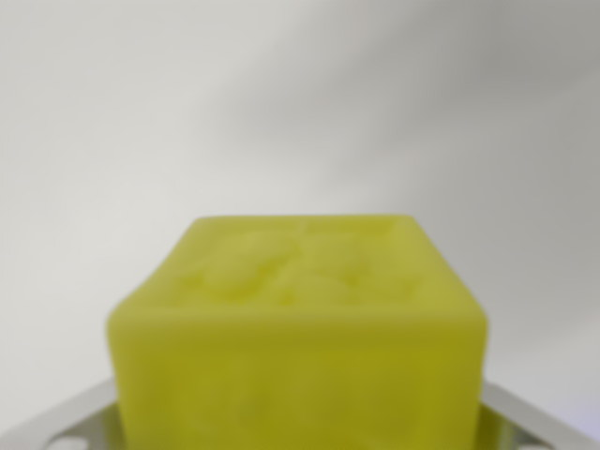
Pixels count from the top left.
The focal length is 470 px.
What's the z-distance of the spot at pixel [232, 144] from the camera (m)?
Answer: Depth: 0.289 m.
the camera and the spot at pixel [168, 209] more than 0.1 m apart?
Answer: yes
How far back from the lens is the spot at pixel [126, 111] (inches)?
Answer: 11.2 in or so.
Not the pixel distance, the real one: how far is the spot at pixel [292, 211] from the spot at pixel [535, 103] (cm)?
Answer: Best guess: 15.7 cm.
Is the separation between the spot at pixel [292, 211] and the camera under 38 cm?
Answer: yes
